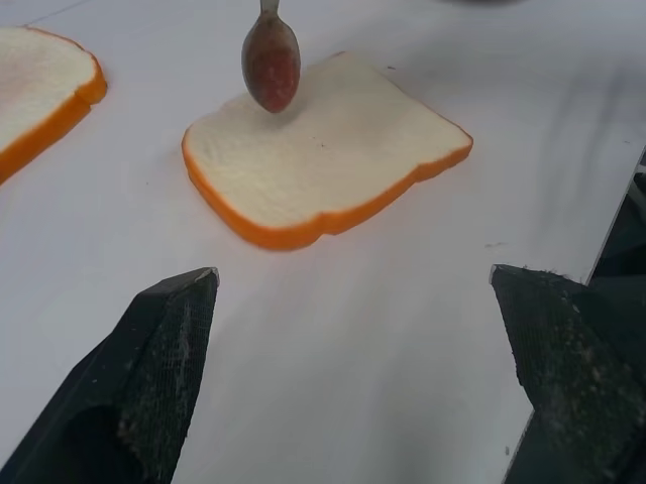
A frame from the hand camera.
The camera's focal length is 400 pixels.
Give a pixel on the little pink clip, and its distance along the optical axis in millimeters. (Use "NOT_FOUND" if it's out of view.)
NOT_FOUND
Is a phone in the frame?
No.
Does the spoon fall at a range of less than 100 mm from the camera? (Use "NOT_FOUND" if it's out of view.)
No.
